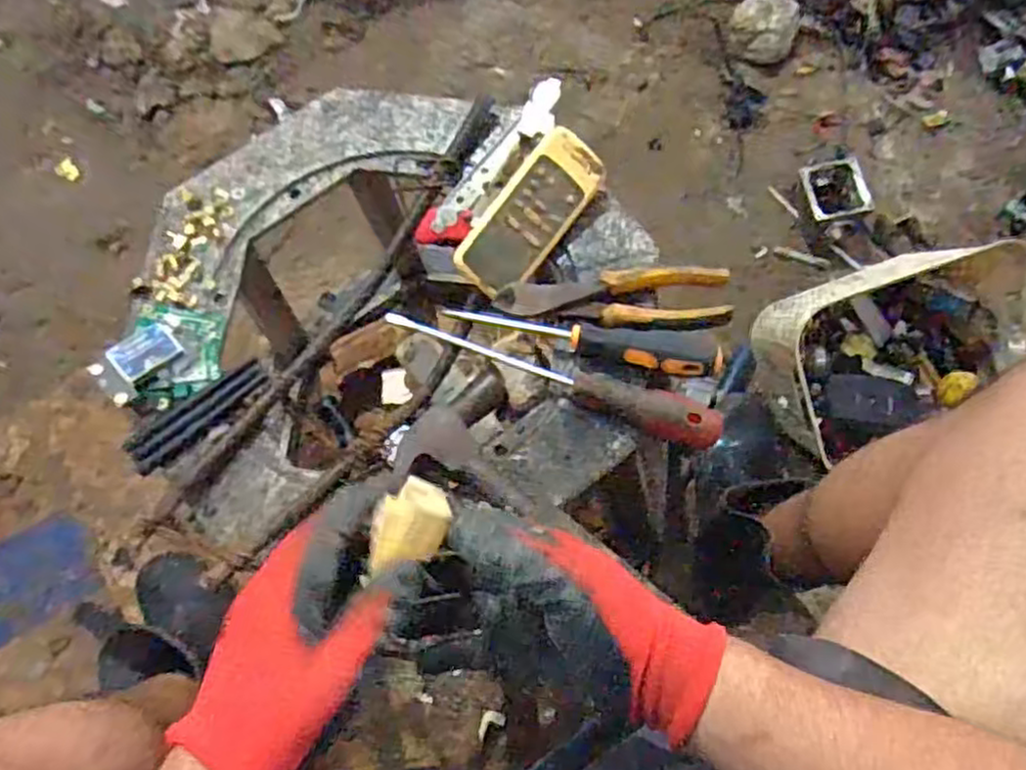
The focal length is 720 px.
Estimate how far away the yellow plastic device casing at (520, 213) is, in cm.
55.1
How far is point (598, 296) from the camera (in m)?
0.52
